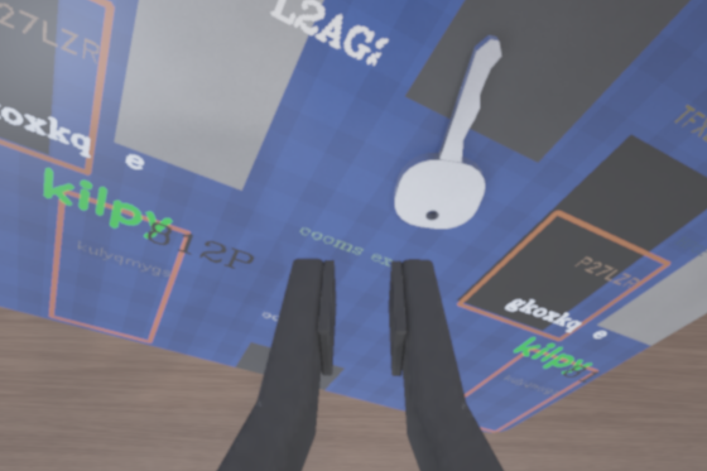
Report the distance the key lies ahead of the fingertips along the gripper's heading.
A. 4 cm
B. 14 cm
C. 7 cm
A.
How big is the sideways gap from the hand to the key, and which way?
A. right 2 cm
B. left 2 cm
A.
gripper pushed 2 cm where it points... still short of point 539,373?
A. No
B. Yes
B.
